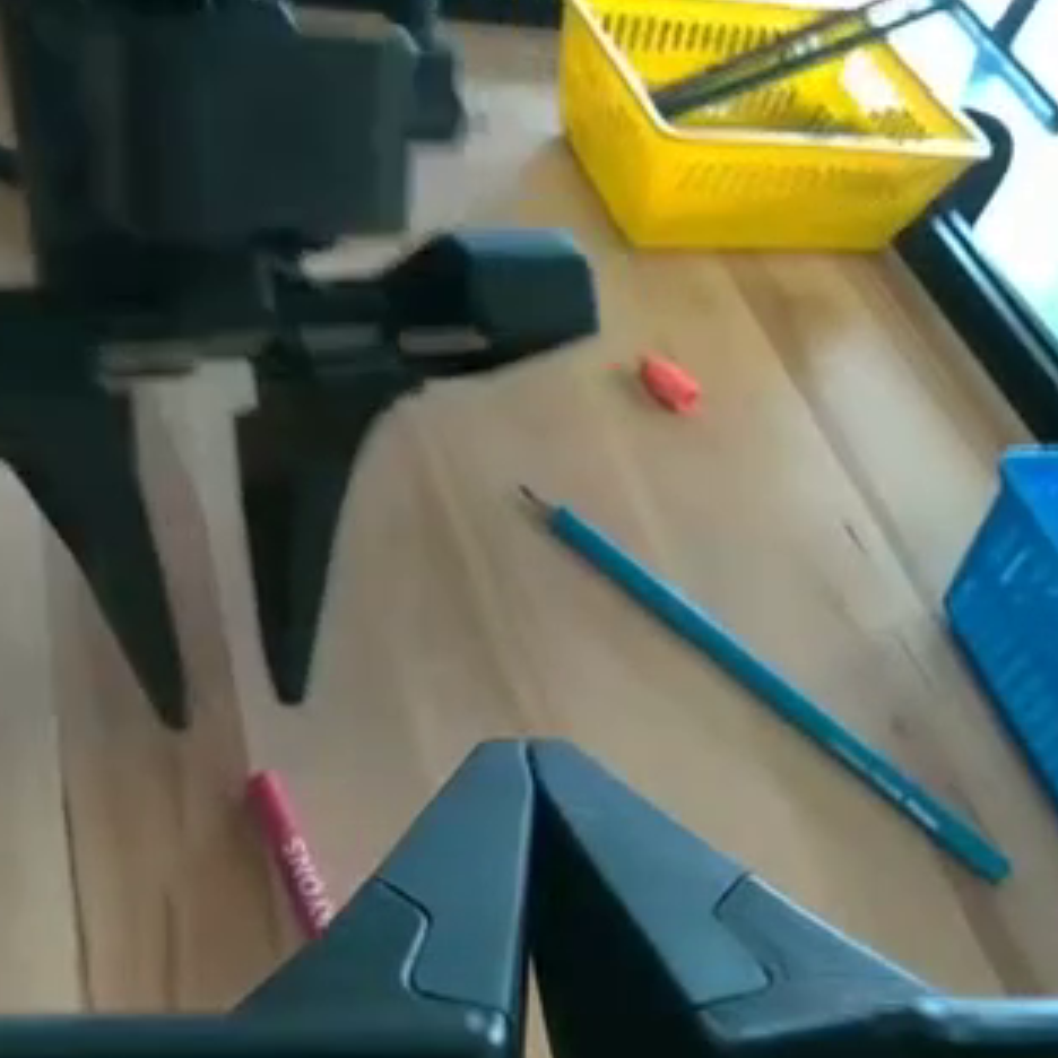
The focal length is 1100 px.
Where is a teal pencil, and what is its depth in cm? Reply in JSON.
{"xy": [764, 686], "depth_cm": 31.0}
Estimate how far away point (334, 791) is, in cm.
26.6
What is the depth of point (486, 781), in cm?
9.3
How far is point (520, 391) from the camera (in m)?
0.366
